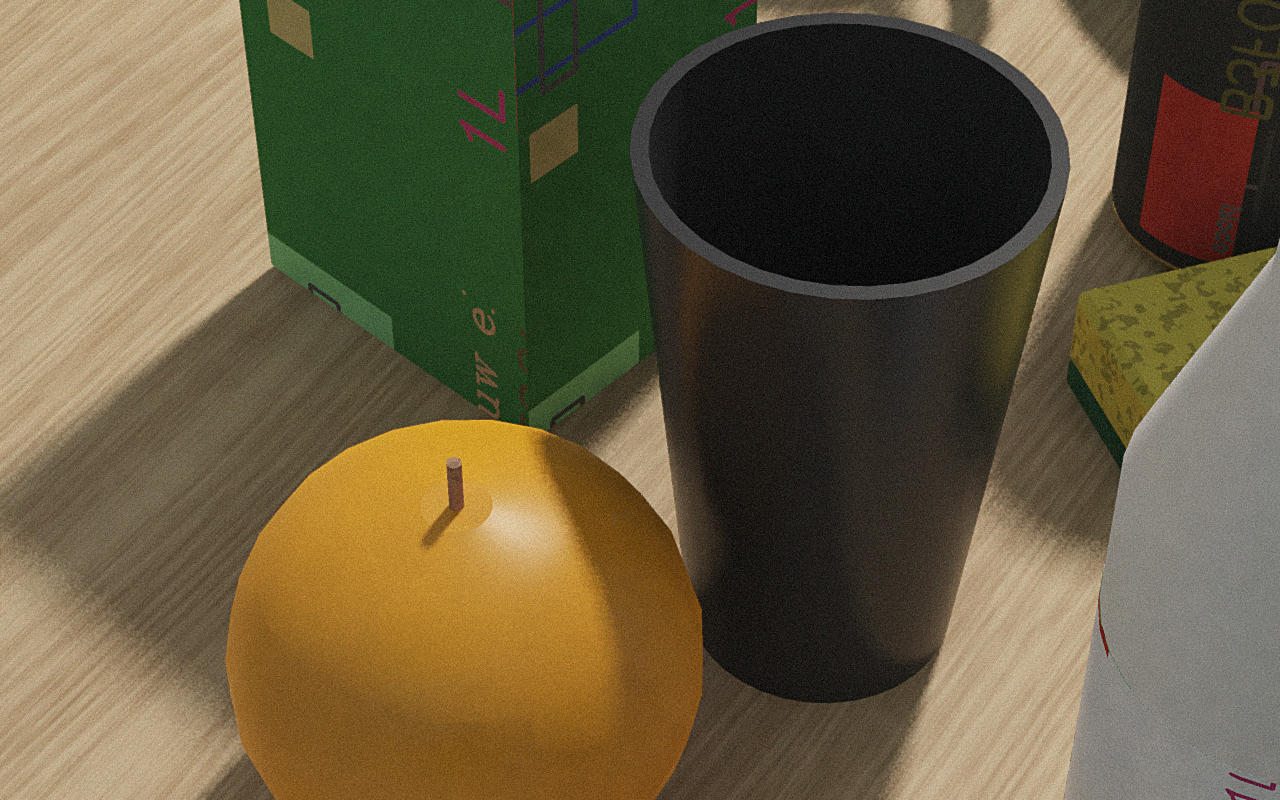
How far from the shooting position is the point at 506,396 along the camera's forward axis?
1.897ft

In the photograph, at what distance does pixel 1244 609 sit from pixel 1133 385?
0.654ft

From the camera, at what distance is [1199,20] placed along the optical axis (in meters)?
0.570

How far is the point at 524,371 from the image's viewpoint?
56.8cm

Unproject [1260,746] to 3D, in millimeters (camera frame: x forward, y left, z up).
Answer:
(377, -81, -45)

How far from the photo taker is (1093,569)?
560 millimetres

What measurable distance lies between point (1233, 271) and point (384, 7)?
18.0 cm

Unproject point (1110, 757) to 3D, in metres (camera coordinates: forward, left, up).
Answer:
(0.405, -0.066, -0.050)

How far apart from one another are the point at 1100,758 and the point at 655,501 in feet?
0.582

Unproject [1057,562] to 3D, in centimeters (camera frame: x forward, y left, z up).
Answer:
(56.1, -8.1, -3.2)

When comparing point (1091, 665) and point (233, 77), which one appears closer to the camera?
point (1091, 665)

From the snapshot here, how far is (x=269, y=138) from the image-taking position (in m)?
0.590

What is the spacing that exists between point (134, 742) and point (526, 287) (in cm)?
11.2

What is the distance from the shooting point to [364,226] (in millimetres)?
582

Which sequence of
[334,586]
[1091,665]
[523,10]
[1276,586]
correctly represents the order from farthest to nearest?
[523,10] → [334,586] → [1091,665] → [1276,586]

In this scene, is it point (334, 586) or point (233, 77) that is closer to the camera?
point (334, 586)

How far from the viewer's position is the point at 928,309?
45.3cm

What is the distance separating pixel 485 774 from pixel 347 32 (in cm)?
15.9

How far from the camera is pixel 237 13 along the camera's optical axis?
0.681 metres

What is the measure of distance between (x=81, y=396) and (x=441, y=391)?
0.242 ft

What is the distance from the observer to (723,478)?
0.495 metres

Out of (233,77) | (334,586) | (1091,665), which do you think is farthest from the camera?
(233,77)

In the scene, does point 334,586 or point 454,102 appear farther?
point 454,102
